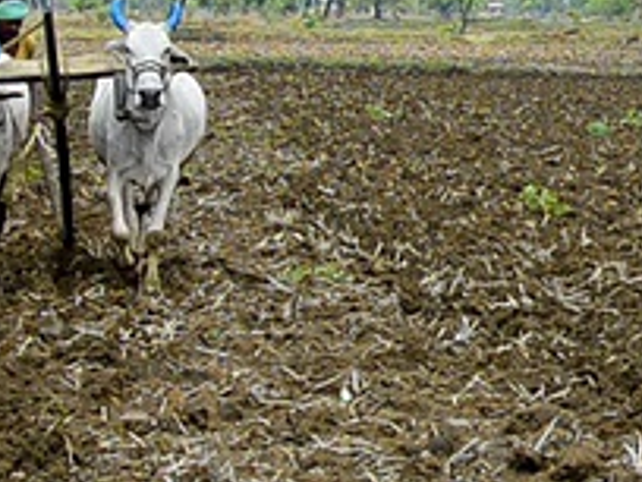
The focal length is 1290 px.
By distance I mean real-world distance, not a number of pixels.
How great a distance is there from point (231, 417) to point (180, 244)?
12.9 ft

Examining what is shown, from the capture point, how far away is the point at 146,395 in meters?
7.18

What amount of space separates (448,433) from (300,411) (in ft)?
2.70

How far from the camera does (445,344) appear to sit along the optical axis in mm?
7964

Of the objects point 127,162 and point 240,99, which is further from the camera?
point 240,99

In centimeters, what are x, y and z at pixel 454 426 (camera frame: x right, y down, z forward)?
(69, 95, 669)

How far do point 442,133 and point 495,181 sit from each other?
12.8 feet

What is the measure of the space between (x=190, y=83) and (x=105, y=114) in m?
1.06

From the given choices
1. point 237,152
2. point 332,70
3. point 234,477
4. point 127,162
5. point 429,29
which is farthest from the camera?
point 429,29

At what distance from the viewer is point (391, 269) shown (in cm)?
969

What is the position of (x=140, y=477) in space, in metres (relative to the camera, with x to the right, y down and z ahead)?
(-0.78, 1.06, 6.17)

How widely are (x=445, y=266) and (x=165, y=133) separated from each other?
2210 millimetres

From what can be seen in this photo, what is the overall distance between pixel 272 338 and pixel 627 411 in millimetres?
2511

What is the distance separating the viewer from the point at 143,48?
8.87 meters

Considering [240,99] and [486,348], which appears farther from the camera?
[240,99]

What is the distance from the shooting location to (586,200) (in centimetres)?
1164

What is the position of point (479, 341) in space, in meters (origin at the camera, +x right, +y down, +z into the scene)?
(0.98, 0.63, 7.99)

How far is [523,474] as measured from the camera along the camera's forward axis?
608 centimetres

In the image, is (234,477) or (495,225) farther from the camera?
(495,225)

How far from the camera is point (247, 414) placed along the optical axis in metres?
6.98

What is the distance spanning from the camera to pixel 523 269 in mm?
9352

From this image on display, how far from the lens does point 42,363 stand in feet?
25.4

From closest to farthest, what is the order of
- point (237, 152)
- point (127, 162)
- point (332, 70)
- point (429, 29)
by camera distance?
point (127, 162), point (237, 152), point (332, 70), point (429, 29)
